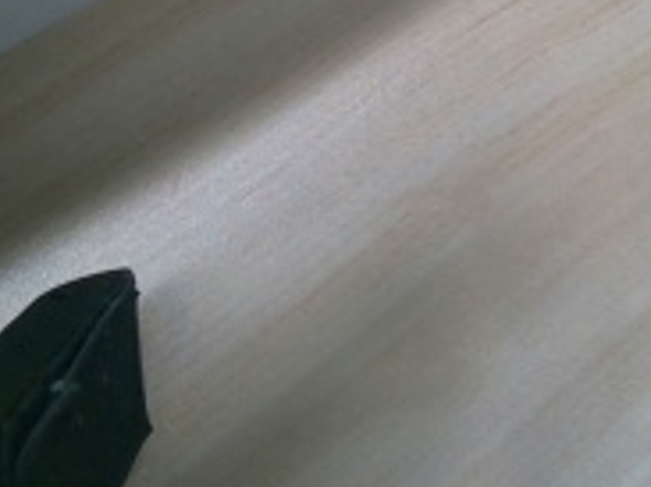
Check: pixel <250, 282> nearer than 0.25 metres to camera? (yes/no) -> yes
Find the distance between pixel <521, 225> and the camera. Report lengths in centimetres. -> 13.2
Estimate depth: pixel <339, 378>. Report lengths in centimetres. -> 11.9
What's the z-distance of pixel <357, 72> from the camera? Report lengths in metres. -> 0.128
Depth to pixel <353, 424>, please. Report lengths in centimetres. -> 11.9
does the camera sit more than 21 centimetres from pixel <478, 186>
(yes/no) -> no
